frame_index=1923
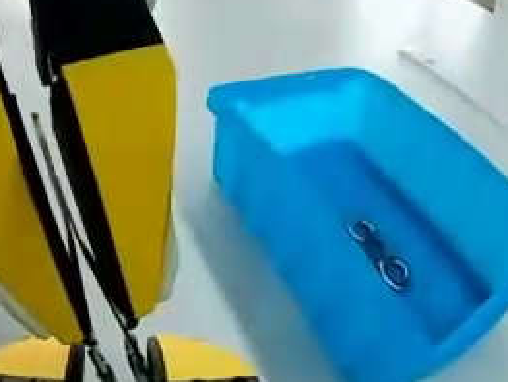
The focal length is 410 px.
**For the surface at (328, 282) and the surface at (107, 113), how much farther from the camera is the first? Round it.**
9 cm

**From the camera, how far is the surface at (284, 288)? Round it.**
18 cm

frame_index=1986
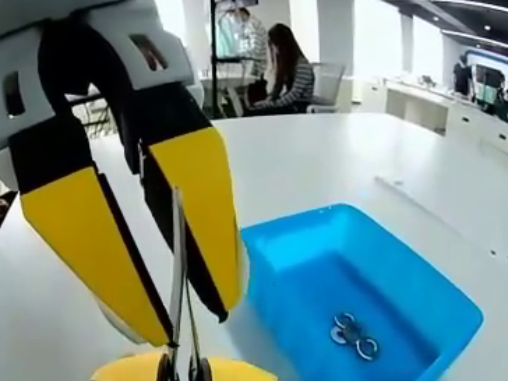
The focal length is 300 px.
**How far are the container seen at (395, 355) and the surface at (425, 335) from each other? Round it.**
3 cm

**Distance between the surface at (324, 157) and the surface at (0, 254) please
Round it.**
53 cm

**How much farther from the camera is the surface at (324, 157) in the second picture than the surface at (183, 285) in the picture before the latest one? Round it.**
36 cm

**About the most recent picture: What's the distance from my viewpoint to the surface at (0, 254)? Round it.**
24 cm

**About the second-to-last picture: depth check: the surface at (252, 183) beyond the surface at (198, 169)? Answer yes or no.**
no

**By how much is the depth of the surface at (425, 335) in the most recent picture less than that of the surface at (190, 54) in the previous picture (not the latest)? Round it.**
17 cm

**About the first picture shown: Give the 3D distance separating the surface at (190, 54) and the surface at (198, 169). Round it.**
16 cm

